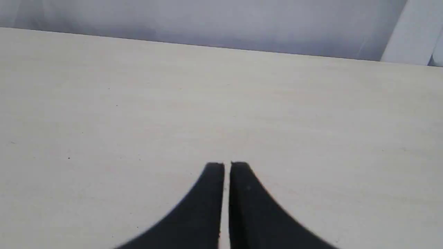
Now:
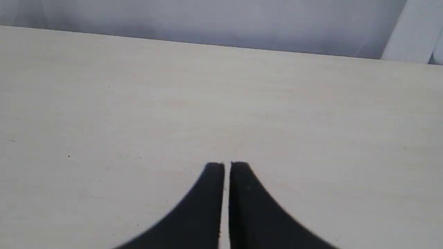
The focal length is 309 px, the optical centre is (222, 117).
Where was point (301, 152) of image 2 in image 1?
[301, 153]
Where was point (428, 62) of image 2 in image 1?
[428, 64]
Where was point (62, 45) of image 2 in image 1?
[62, 46]
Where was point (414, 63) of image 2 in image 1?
[414, 65]
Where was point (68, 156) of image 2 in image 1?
[67, 157]
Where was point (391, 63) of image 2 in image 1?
[392, 65]
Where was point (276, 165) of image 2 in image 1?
[275, 167]
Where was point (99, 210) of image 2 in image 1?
[97, 212]
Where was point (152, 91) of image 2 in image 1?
[151, 93]
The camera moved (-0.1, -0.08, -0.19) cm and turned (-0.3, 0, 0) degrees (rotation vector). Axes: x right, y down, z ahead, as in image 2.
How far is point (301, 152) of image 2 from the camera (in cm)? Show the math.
In image 1: (301, 153)
Lens distortion: small
Corrected for the turn = (301, 153) rotated by (0.3, 0, 0) degrees = (301, 151)
Disparity in y = 151 - 152 = -1 px, too small to triangulate
Depth ≈ 40.1 cm
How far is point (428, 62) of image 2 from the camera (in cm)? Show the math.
In image 1: (428, 64)
Lens distortion: small
Corrected for the turn = (428, 64) rotated by (0.3, 0, 0) degrees = (428, 62)
Disparity in x = 428 - 428 = 0 px, too small to triangulate
Depth ≈ 67.7 cm
